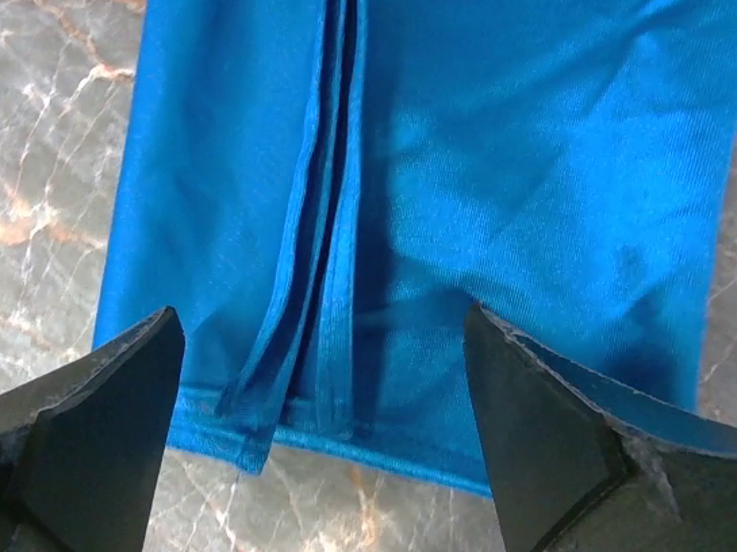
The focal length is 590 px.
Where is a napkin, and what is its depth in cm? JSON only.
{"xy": [515, 107], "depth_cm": 15.7}
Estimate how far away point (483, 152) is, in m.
0.158
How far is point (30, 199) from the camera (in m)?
0.192
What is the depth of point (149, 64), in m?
0.175
